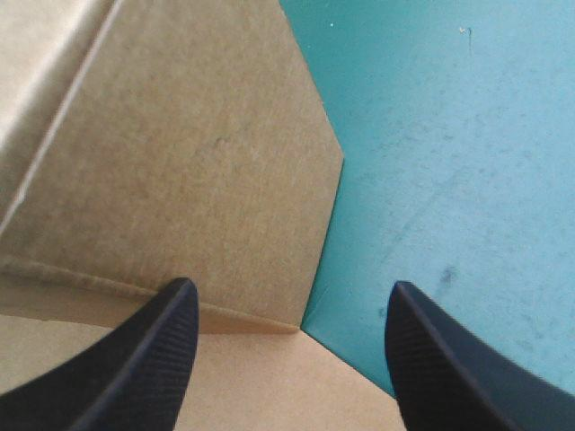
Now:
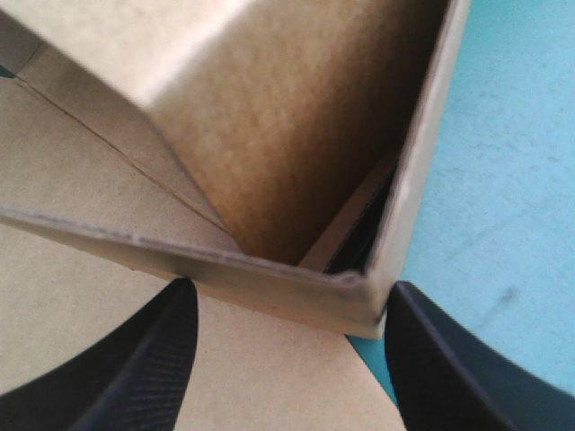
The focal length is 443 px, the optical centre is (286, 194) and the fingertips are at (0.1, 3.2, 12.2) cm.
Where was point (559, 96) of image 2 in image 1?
[436, 80]
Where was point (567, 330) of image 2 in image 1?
[509, 290]
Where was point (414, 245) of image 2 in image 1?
[350, 257]
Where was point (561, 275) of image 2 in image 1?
[487, 240]
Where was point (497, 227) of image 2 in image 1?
[418, 215]
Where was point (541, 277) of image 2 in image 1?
[471, 249]
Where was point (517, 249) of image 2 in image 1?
[442, 229]
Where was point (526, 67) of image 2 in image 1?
[400, 64]
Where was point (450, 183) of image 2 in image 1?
[366, 189]
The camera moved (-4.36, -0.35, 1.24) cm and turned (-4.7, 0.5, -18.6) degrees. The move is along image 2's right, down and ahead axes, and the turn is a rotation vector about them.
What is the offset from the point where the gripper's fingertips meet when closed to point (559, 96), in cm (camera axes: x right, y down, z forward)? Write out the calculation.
In image 1: (436, 80)
Lens distortion: small
Corrected for the turn = (436, 80) rotated by (4.7, -0.5, 18.6) degrees = (470, 96)
Shift in x = 470 - 559 = -89 px
Pixels from centre = 470 - 286 = 184 px
Depth = (focal length · move right - pixels from centre · move ahead) / shift = (443 · (-4.36) - 184 · 1.24) / (-89) = (-1931.48 - 228.16) / (-89) = -2159.64 / (-89) = 24.3 cm
Right of the camera ≈ 14.8 cm
Down from the camera ≈ -5.3 cm
From the fingertips = (right, down, depth) - fingertips = (14.8, -5.3, 24.3) - (0.1, 3.2, 12.2) = (14.7, -8.5, 12.1) cm
Between the fingers? no
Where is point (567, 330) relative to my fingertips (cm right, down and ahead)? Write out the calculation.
In image 1: (509, 290)
Lens distortion: small
Corrected for the turn = (509, 290) rotated by (4.7, -0.5, 18.6) degrees = (464, 316)
Shift in x = 464 - 567 = -103 px
Pixels from centre = 464 - 286 = 178 px
Depth = (focal length · move right - pixels from centre · move ahead) / shift = (443 · (-4.36) - 178 · 1.24) / (-103) = (-1931.48 - 220.72) / (-103) = -2152.2 / (-103) = 20.9 cm
Right of the camera ≈ 13.1 cm
Down from the camera ≈ 6.4 cm
From the fingertips = (right, down, depth) - fingertips = (13.1, 6.4, 20.9) - (0.1, 3.2, 12.2) = (13.0, 3.2, 8.7) cm
Between the fingers? no
